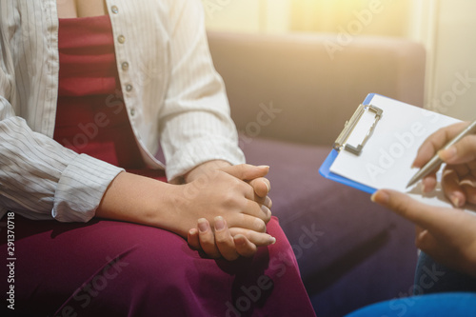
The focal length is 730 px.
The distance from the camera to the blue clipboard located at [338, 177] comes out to 4 ft.
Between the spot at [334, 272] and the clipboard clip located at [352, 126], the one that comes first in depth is the clipboard clip located at [352, 126].
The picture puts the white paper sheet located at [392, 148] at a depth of 5 ft.
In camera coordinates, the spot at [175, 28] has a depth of 6 ft.
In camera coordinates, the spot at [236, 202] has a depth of 5 ft.
